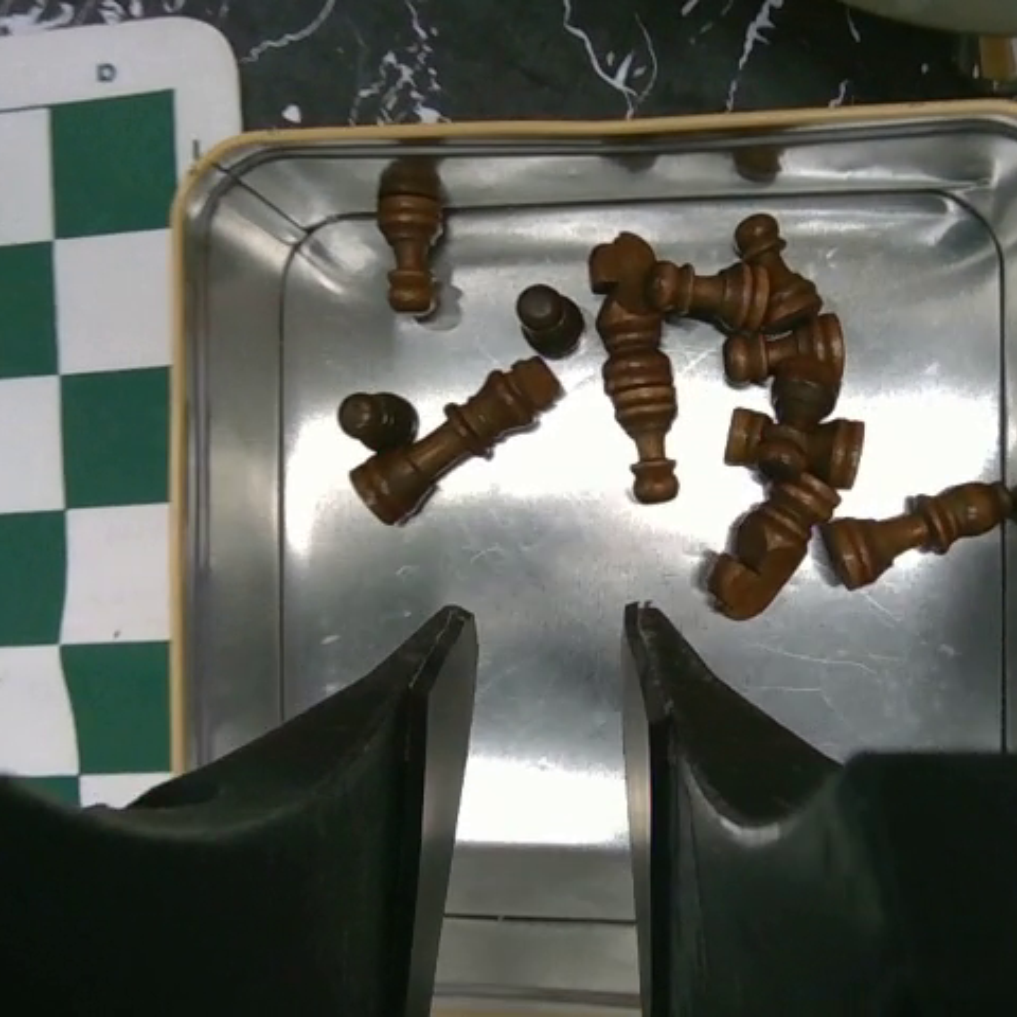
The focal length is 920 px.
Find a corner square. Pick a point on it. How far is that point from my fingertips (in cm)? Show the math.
Where the fingertips would meet: at (541, 627), depth ≈ 14.9 cm
Corner square: at (111, 132), depth ≈ 24.7 cm
Forward = object depth - fingertip depth = 24.7 - 14.9 = 9.8 cm
Right of the fingertips ≈ -12.2 cm
Down from the fingertips ≈ -12.2 cm
Distance = √(forward² + right² + down²) = √(9.8² + (-12.2)² + (-12.2)²) = 19.8 cm
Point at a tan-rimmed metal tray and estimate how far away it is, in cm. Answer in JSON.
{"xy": [929, 200], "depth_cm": 22.0}
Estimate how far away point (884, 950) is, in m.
0.035
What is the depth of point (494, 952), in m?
0.238
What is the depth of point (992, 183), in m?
0.202
